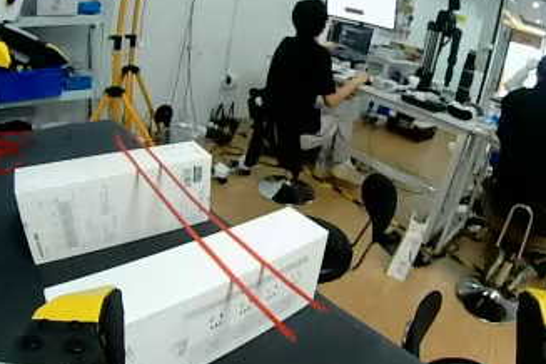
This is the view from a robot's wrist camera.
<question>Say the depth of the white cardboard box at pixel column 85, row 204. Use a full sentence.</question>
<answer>Seen from the camera, the white cardboard box at pixel column 85, row 204 lies at a depth of 357mm.</answer>
